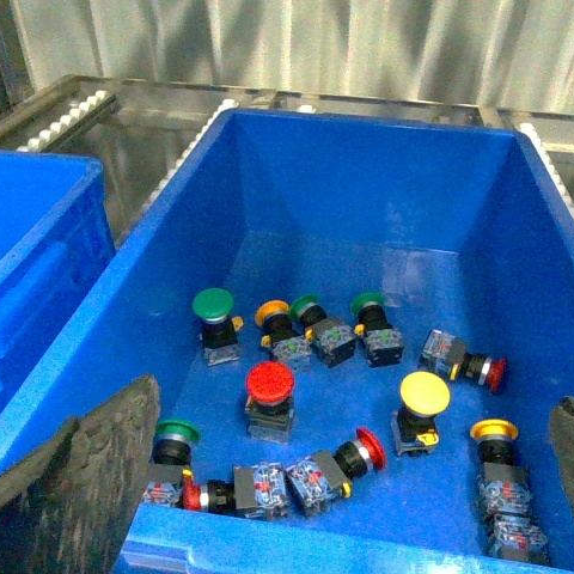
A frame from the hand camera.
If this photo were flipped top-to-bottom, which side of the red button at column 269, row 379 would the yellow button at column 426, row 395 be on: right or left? Right.
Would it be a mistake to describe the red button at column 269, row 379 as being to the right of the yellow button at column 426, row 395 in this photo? Yes.
